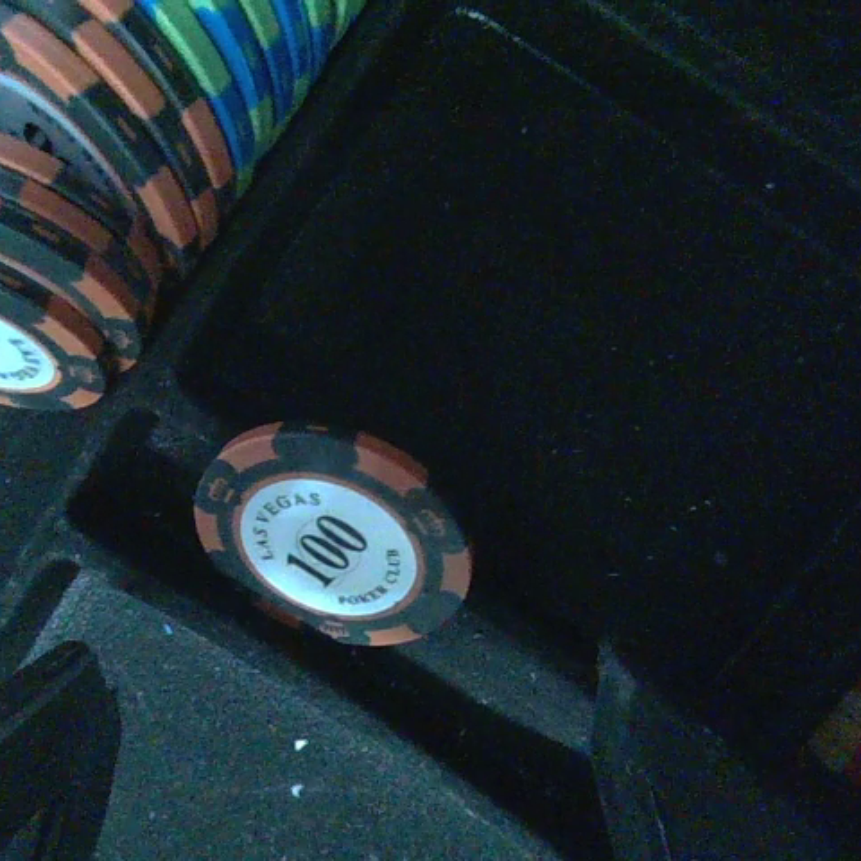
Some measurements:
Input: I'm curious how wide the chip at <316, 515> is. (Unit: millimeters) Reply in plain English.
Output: The span of the chip at <316, 515> from edge to edge is 38 mm.
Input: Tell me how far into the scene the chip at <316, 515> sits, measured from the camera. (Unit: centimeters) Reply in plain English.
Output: The estimated depth of the chip at <316, 515> from the camera is 9.5 cm.
